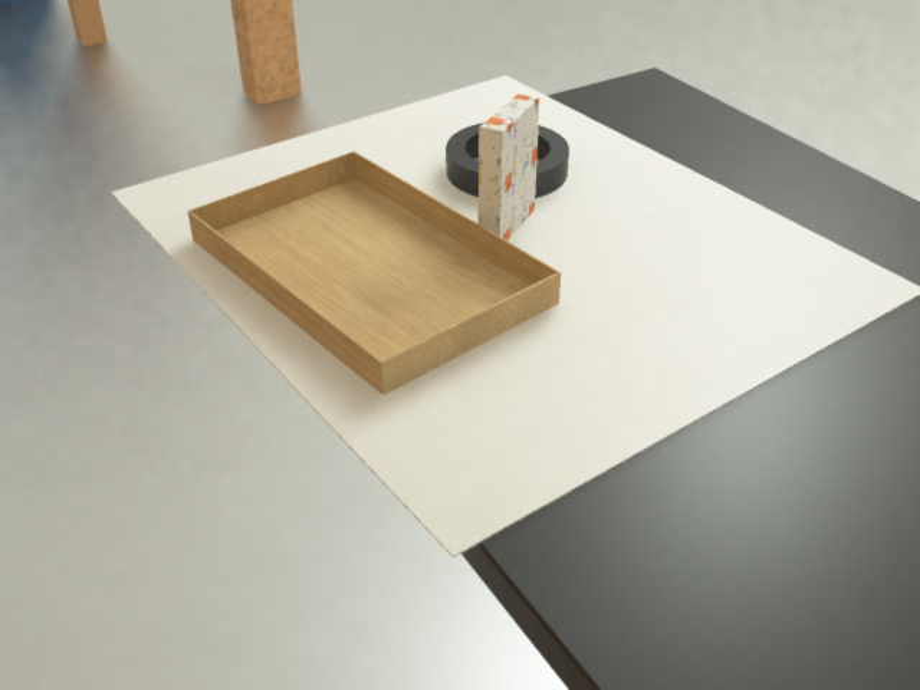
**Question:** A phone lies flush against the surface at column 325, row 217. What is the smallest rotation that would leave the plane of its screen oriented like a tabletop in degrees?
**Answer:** About 0°

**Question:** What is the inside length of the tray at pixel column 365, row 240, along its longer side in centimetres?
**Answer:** About 25.3 cm

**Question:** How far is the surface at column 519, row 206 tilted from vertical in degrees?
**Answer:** About 0°

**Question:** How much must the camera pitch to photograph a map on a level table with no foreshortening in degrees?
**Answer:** About 53°

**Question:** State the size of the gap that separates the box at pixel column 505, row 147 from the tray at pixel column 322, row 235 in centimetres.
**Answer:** About 1.0 cm

